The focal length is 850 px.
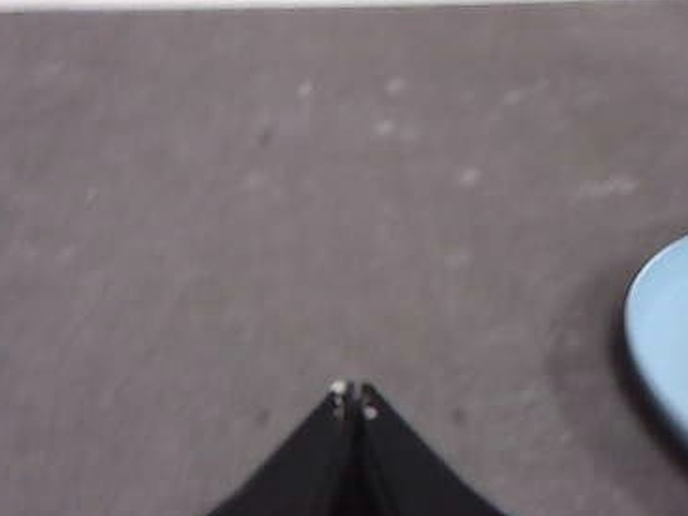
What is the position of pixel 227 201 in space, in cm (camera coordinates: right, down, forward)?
(-6.3, -3.1, 46.0)

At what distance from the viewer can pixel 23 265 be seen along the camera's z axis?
40.8 centimetres

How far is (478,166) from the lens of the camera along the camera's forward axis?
1.632 ft

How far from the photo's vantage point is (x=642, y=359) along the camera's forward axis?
0.318 meters

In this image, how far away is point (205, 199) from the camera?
0.462 metres

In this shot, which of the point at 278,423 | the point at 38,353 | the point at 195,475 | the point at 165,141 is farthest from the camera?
the point at 165,141

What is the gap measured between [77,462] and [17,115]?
1.035ft

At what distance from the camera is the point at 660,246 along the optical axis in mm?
426

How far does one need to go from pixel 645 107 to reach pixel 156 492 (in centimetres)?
42.5

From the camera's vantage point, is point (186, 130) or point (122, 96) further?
point (122, 96)

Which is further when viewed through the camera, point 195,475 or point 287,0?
point 287,0

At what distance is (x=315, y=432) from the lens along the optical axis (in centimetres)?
11.3

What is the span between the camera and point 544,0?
768mm

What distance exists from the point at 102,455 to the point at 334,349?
0.333 feet

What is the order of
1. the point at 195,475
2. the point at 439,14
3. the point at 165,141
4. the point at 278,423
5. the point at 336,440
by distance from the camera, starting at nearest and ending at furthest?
the point at 336,440 < the point at 195,475 < the point at 278,423 < the point at 165,141 < the point at 439,14

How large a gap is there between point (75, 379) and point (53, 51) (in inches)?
15.20

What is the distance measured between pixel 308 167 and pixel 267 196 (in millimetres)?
39

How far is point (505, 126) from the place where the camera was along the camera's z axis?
0.543 meters

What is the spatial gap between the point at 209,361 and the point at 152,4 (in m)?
0.491

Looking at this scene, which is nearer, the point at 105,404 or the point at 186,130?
the point at 105,404

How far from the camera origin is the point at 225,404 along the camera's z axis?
0.330 metres

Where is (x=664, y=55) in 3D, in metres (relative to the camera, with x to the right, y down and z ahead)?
(0.247, -0.156, 0.652)

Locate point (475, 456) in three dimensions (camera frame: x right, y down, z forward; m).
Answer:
(0.047, 0.072, 0.308)
